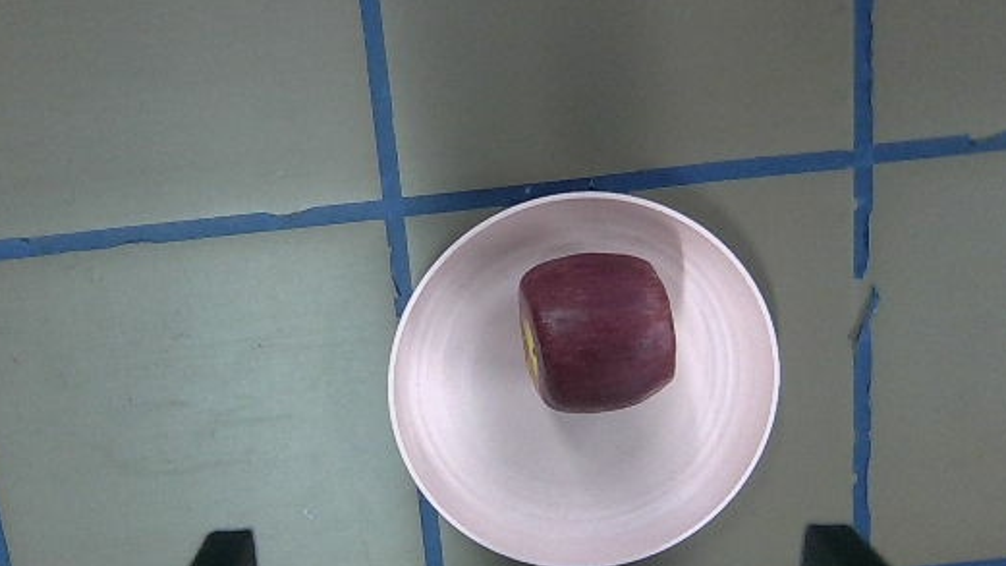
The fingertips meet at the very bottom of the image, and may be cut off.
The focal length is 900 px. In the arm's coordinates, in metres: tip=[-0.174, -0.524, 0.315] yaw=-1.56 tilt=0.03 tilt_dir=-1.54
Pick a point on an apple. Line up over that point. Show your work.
Apple: at (593, 310)
Spot straight below the gripper: (479, 283)
Offset right in the picture ~ 0.049 m
Offset up in the picture ~ -0.004 m
Picture right, in the arm's axes = (cos(yaw), sin(yaw)) = (cos(-1.56), sin(-1.56)) = (0.011, -1.000)
Picture up, in the arm's axes = (-sin(yaw), cos(yaw)) = (1.000, 0.011)
Move = offset right * picture right + offset up * picture up = 0.049 * (0.011, -1.000) + (-0.004) * (1.000, 0.011) = (-0.003, -0.049) m
Target = tip + move = (-0.174, -0.524) + (-0.003, -0.049) = (-0.177, -0.573) m
Length of the move = sqrt((-0.003)**2 + (-0.049)**2) = 0.049 m
Lined up before the move (within 0.02 m)? 0.049 >= 0.02, so no
